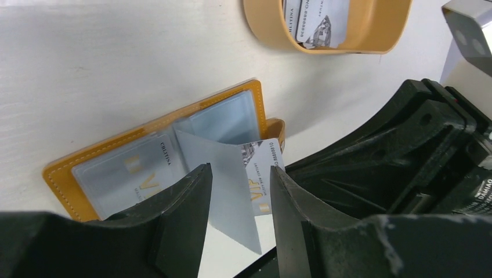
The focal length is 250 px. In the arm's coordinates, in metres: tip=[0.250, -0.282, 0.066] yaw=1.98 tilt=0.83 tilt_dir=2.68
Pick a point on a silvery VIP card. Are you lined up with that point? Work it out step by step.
Silvery VIP card: pixel (261, 154)
Going straight down, the gripper lands at: (212, 151)
Gap right in the image ~ 0.039 m
Gap up in the image ~ -0.011 m
Image right, in the arm's axes = (cos(yaw), sin(yaw)) = (cos(1.98), sin(1.98)) = (-0.398, 0.917)
Image up, in the arm's axes = (-sin(yaw), cos(yaw)) = (-0.917, -0.398)
Move = gap right * image right + gap up * image up = 0.039 * (-0.398, 0.917) + (-0.011) * (-0.917, -0.398) = (-0.005, 0.040) m
Target = tip + move = (0.250, -0.282) + (-0.005, 0.040) = (0.245, -0.242) m
Length of the move = sqrt((-0.005)**2 + 0.040**2) = 0.040 m
Lined up (within 0.02 m)? 0.040 >= 0.02, so no
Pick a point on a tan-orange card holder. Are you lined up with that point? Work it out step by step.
Tan-orange card holder: pixel (58, 176)
Going straight down, the gripper lands at: (212, 151)
Gap right in the image ~ -0.087 m
Gap up in the image ~ 0.002 m
Image right, in the arm's axes = (cos(yaw), sin(yaw)) = (cos(1.98), sin(1.98)) = (-0.398, 0.917)
Image up, in the arm's axes = (-sin(yaw), cos(yaw)) = (-0.917, -0.398)
Move = gap right * image right + gap up * image up = -0.087 * (-0.398, 0.917) + 0.002 * (-0.917, -0.398) = (0.033, -0.081) m
Target = tip + move = (0.250, -0.282) + (0.033, -0.081) = (0.283, -0.363) m
Length of the move = sqrt(0.033**2 + (-0.081)**2) = 0.087 m
Lined up (within 0.02 m)? 0.087 >= 0.02, so no
